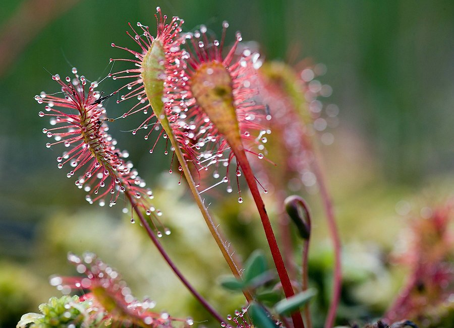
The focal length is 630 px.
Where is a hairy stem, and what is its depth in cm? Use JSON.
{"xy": [205, 211], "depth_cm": 8.4}
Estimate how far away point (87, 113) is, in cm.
8.4
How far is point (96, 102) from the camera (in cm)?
8.4
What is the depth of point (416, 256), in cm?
12.0
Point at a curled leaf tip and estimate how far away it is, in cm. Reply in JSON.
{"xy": [299, 214], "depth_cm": 9.1}
